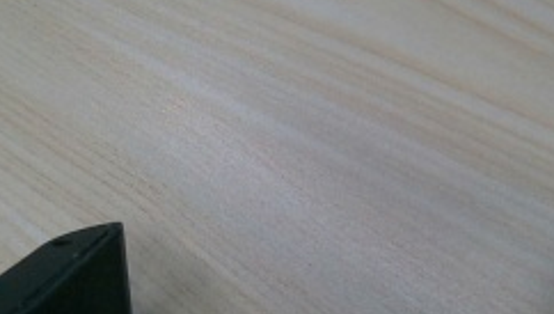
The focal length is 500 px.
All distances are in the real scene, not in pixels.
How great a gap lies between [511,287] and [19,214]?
10.6 centimetres

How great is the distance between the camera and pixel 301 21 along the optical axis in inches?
5.44

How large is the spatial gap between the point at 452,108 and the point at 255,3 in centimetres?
6.2

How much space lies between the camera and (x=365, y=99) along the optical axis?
4.82 inches

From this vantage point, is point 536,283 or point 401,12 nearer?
point 536,283

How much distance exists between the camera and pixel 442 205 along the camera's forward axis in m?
0.106

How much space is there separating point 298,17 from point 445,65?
0.136 feet

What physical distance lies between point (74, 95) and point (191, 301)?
0.063 m

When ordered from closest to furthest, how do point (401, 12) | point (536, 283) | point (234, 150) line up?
point (536, 283), point (234, 150), point (401, 12)

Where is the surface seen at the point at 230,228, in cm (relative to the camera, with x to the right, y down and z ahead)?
(-1.0, 1.5, 10.7)

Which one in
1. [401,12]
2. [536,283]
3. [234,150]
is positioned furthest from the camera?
[401,12]

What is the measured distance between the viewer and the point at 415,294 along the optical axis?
0.313 ft

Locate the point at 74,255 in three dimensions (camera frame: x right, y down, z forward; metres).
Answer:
(-0.027, 0.013, 0.069)

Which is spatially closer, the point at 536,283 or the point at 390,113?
the point at 536,283

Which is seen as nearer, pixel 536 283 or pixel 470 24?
pixel 536 283

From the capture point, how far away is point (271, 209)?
0.108m

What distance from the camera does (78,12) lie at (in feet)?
0.479

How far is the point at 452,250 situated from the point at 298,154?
0.132ft

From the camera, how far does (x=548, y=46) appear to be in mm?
128

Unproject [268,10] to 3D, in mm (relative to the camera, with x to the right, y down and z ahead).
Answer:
(-2, -40, 141)

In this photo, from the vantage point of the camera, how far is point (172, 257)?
0.104 metres

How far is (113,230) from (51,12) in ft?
0.306

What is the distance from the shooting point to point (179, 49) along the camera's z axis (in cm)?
13.6
